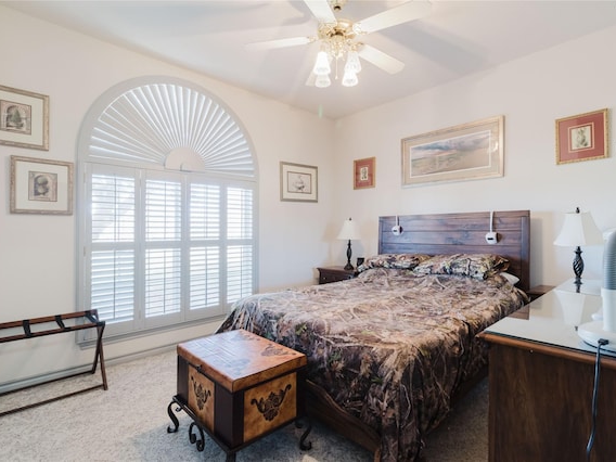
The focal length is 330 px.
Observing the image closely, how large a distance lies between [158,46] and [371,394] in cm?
321

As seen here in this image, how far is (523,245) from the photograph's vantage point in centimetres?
302

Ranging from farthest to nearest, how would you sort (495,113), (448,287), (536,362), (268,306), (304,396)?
(495,113)
(448,287)
(268,306)
(304,396)
(536,362)

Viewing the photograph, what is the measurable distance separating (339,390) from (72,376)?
237 cm

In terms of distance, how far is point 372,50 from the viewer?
2.30 meters

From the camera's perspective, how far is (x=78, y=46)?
110 inches

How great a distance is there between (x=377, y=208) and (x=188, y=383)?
3131mm

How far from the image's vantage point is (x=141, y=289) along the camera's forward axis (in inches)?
123

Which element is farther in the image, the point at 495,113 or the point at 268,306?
the point at 495,113

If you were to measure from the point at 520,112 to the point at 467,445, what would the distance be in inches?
114

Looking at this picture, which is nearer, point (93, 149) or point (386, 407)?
point (386, 407)

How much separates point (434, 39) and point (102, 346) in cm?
378

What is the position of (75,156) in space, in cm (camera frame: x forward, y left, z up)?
(278, 194, 62)

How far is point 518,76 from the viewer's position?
3145 millimetres

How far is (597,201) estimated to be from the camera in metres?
2.73

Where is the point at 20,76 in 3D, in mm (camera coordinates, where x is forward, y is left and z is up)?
(2541, 2192, 1177)

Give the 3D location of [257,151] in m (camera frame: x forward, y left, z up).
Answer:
(3.97, 0.60, 0.95)

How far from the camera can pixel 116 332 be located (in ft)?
9.73

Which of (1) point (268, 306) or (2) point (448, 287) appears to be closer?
(1) point (268, 306)

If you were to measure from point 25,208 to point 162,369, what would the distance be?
5.48 feet

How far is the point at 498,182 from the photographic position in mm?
3318

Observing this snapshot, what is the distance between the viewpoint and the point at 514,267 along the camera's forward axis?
3044 mm

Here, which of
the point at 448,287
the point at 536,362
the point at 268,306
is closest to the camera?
the point at 536,362
